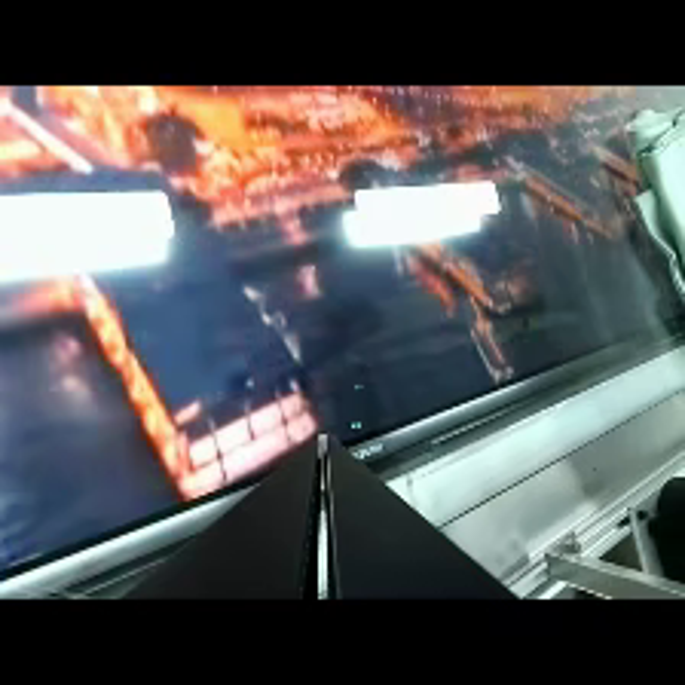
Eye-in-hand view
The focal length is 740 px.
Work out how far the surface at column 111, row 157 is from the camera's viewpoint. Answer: 13.4 inches.
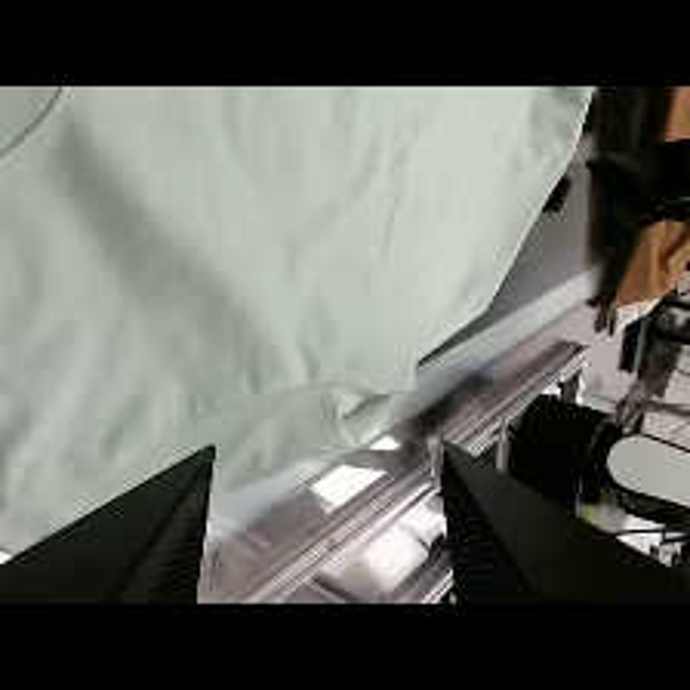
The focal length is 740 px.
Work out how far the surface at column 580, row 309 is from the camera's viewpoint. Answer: 33.7 inches.
